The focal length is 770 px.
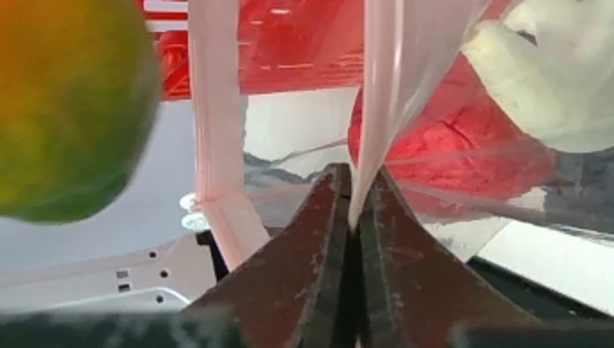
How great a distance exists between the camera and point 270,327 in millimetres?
76

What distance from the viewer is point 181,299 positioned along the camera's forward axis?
2.008ft

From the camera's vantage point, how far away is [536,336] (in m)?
0.033

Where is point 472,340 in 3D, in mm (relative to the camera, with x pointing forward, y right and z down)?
(34, 7, 7)

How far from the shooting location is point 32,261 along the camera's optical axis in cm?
86.3

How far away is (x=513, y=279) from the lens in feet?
1.727

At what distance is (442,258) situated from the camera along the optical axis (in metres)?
0.096

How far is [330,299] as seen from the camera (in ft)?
0.289

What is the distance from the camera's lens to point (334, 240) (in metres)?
0.105

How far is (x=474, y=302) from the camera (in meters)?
0.083
